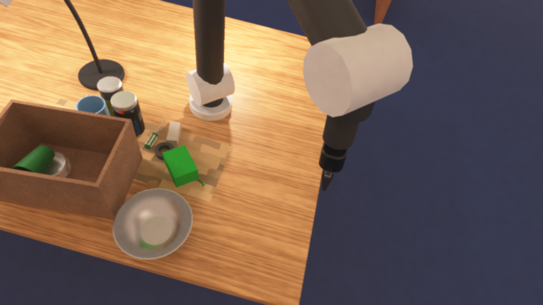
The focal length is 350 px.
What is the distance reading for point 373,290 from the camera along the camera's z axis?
5.035 feet

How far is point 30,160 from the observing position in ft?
2.808

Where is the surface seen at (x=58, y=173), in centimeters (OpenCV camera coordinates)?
(-55.9, 5.5, 91.6)

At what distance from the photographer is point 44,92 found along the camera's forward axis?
1117 millimetres

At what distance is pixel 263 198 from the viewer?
0.988 metres

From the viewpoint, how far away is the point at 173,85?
120.4 centimetres

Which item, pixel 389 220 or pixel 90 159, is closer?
pixel 90 159

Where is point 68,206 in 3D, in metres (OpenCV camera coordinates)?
(-0.503, 0.134, 0.864)

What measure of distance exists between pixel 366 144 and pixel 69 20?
1.560m

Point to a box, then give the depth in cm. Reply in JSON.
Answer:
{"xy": [180, 166], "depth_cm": 95.9}

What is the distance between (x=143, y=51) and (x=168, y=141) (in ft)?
1.487

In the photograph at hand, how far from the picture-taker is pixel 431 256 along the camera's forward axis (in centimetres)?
166.6

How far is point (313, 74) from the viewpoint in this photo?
50.9 cm

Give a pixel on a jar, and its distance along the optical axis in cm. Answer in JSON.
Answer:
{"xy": [128, 109], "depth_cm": 96.0}

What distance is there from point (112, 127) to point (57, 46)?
58.3cm

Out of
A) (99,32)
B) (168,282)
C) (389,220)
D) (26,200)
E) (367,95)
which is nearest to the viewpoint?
(367,95)

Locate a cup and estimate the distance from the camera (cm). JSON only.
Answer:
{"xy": [36, 160], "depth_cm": 86.3}

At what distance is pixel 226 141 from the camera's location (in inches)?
42.97

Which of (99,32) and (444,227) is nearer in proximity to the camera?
(99,32)

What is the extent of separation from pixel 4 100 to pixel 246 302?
1.123 metres
